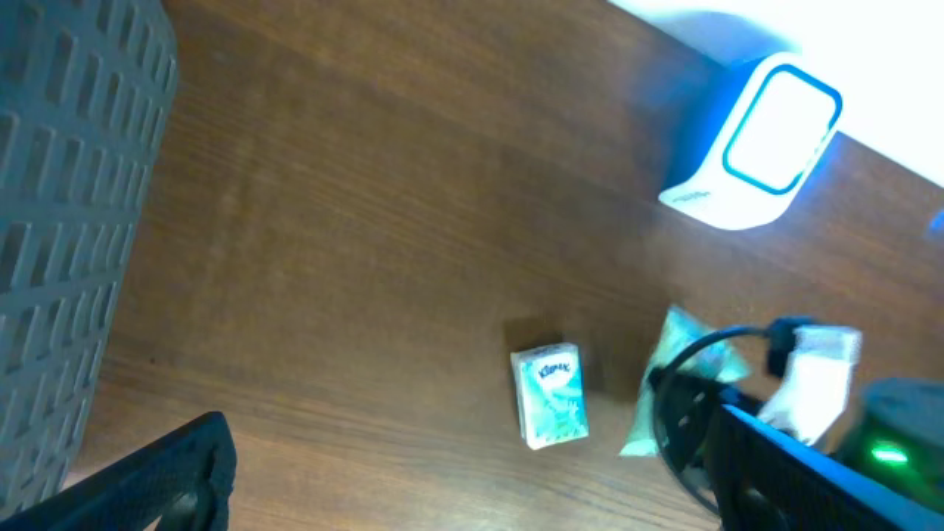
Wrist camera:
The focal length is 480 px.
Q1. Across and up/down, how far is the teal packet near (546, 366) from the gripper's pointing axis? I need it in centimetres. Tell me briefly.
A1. Shift 5.8 cm to the right and 16.5 cm down.

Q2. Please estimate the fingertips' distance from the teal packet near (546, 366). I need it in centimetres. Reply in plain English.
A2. Straight-line range from the fingertips to the teal packet near (546, 366): 29.4 cm.

